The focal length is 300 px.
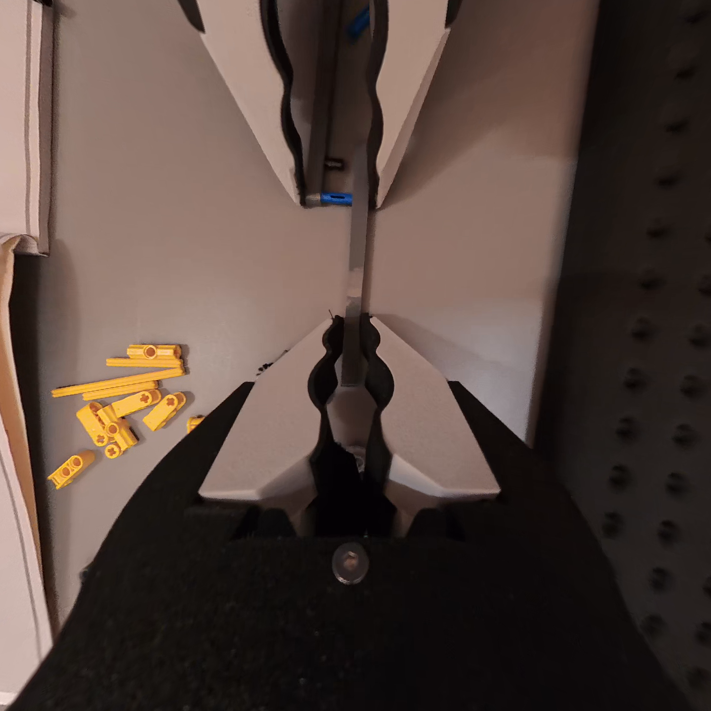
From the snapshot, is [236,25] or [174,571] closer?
[174,571]

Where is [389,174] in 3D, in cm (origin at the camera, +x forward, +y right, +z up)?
(13.2, 1.5, 8.0)

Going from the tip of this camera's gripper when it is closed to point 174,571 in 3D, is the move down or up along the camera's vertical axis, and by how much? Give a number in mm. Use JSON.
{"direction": "down", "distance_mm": 52}

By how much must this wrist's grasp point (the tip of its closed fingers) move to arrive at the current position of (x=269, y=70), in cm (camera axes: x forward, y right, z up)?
(-5.5, -2.8, 7.9)

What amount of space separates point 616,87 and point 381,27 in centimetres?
11.2

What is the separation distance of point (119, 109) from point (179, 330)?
0.12 meters

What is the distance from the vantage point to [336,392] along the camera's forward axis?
15.5 centimetres

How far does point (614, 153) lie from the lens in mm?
130

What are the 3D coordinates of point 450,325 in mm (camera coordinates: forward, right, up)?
(151, 48, 15)

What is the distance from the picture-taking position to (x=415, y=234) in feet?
0.49

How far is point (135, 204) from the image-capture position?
15.5cm

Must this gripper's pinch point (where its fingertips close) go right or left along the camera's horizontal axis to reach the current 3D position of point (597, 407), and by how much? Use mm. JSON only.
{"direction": "right", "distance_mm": 107}

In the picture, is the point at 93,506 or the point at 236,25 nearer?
the point at 236,25

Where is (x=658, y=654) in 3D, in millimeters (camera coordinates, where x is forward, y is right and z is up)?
(133, 136, -134)

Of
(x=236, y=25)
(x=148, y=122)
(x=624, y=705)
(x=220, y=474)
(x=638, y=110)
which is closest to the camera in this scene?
(x=624, y=705)

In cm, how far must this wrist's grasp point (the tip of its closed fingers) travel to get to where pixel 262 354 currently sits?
5.1

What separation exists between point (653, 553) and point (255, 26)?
0.25m

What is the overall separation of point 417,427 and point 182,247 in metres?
0.15

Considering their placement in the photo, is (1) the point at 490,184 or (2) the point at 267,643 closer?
(2) the point at 267,643

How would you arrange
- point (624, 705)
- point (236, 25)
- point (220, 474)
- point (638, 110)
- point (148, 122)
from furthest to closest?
point (148, 122), point (638, 110), point (236, 25), point (220, 474), point (624, 705)

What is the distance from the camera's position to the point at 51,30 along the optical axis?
15.2 cm

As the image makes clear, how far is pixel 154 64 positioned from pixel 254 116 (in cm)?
9.7

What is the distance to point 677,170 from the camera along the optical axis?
0.12 m

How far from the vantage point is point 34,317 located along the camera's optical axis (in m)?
0.16

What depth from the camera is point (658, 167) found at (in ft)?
0.41

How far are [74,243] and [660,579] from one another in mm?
325

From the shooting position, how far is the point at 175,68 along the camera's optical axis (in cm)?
15.1
